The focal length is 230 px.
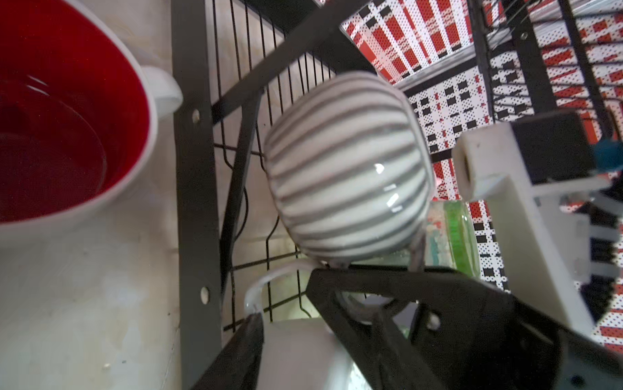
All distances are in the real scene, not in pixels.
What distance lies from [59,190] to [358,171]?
15.7cm

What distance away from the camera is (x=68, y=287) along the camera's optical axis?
12.7cm

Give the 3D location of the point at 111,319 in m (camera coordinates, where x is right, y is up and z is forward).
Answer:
(-0.117, -0.068, 0.137)

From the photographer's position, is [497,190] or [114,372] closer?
[497,190]

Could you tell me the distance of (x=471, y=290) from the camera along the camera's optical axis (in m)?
0.094

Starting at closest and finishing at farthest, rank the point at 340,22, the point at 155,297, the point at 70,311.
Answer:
the point at 340,22 → the point at 70,311 → the point at 155,297

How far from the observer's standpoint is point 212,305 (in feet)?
0.386

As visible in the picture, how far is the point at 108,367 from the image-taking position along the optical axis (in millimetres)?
133

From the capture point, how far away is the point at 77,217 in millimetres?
80

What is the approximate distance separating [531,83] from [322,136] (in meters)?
0.283

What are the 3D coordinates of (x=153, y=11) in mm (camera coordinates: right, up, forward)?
(-126, 137, 185)

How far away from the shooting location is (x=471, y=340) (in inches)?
3.59

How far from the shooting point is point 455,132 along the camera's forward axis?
0.637m

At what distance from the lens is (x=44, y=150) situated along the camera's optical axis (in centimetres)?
12.3

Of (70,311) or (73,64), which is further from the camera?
(70,311)

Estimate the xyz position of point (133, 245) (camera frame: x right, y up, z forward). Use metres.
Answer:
(-0.115, -0.030, 0.151)

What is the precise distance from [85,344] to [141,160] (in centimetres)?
11.1

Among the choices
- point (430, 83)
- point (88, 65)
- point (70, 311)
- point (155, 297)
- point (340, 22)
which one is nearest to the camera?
point (340, 22)

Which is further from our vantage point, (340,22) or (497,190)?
(497,190)

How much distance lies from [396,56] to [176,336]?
2.326 ft

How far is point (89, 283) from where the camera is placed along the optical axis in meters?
0.133

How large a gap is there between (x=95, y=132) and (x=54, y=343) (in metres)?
0.106

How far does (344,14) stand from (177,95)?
10.1 cm
